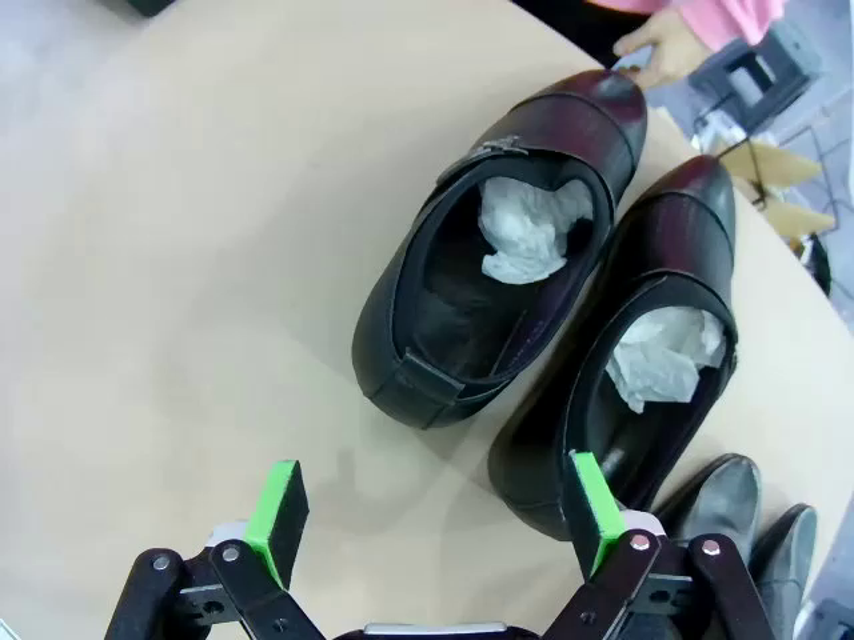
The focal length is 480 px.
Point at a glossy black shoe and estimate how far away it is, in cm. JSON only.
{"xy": [446, 334], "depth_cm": 23.2}
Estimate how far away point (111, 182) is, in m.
0.250
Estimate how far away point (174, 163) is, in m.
0.258
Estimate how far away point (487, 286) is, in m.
0.243
